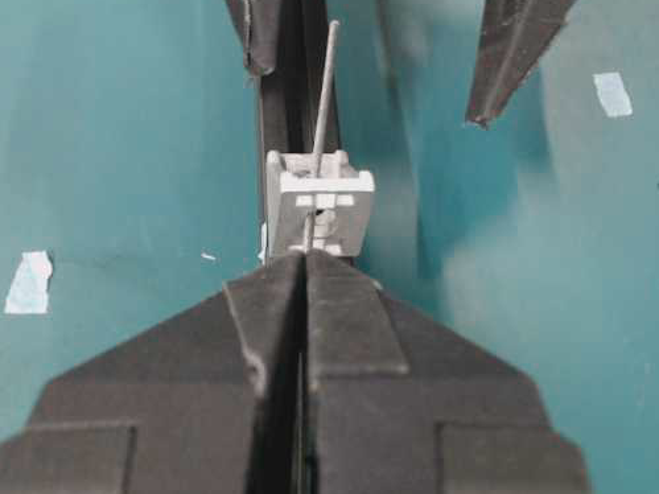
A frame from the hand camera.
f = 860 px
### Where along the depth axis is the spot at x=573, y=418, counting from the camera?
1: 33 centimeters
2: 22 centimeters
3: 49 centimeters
2

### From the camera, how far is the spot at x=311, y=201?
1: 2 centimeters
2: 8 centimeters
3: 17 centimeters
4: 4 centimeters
3

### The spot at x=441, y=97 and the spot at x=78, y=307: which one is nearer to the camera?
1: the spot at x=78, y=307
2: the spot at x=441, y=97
1

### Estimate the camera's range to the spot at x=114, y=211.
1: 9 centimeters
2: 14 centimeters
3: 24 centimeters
3

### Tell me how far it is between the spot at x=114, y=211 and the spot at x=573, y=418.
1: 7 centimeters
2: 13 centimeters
2

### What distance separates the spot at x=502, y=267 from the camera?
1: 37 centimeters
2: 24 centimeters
2

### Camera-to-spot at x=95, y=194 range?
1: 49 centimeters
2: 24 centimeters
2

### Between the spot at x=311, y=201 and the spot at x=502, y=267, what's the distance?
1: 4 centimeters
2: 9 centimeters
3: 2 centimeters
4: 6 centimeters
2

